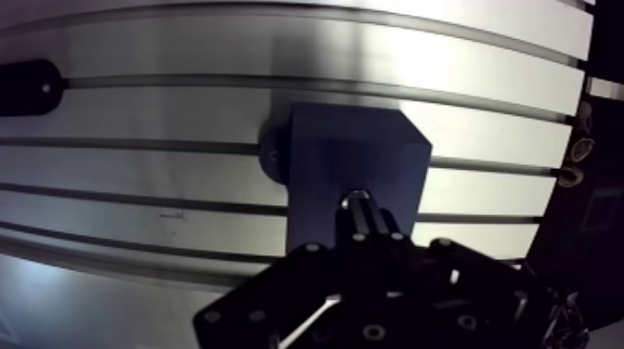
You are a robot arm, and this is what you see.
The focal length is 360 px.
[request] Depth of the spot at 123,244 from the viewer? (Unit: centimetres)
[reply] ~30.1 cm
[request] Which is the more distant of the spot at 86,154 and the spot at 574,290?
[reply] the spot at 574,290
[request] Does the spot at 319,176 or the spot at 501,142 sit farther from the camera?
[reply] the spot at 501,142
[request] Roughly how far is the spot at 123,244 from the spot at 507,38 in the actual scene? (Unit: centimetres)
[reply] ~37.0 cm
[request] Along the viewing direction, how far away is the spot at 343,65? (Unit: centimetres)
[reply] ~22.6 cm
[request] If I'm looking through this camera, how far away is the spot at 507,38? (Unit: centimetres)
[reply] ~21.8 cm
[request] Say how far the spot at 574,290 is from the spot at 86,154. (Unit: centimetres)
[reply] ~238.3 cm
